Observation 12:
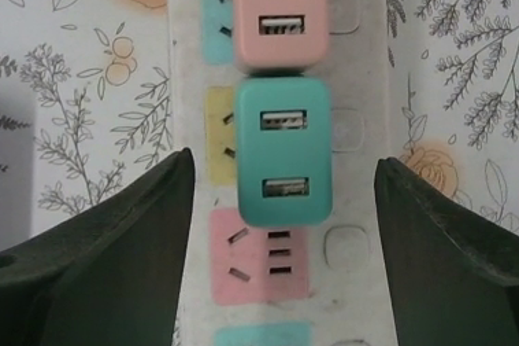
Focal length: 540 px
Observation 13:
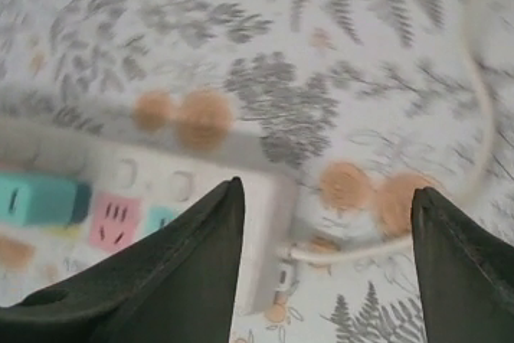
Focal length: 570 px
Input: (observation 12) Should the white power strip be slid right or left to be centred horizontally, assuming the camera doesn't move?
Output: left
